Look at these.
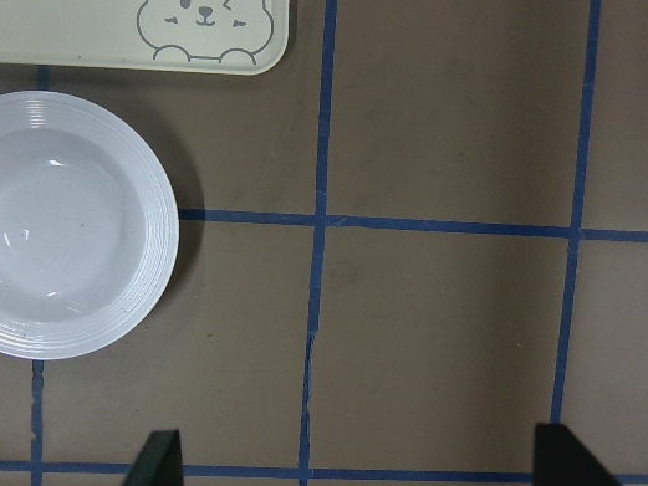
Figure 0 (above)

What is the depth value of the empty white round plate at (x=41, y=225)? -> 49.2 centimeters
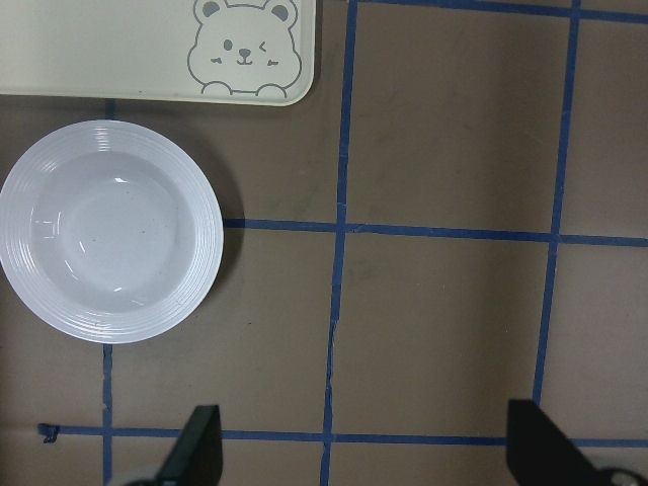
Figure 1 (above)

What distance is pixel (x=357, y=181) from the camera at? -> 49.8 centimeters
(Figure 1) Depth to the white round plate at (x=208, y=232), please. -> 47.1 centimeters
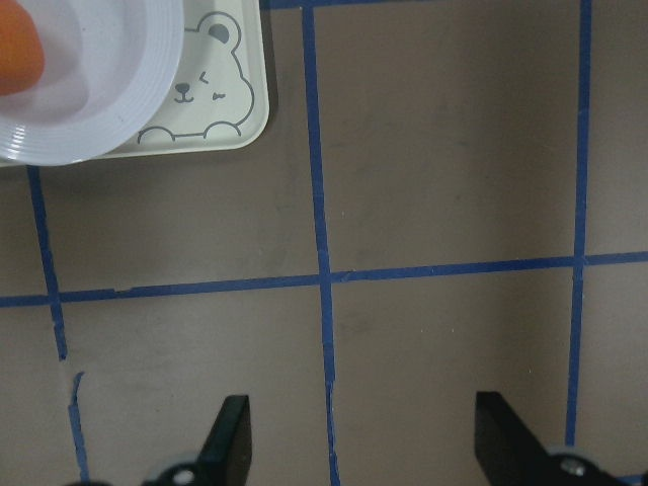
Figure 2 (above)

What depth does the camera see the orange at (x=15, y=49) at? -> 35.1 centimeters
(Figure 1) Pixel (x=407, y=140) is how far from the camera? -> 49.6 centimeters
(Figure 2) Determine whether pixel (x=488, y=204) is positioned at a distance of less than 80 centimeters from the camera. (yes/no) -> yes
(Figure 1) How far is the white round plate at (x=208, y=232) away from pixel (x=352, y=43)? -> 24.4 centimeters
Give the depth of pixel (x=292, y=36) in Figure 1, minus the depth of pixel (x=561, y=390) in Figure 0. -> -7.8 centimeters
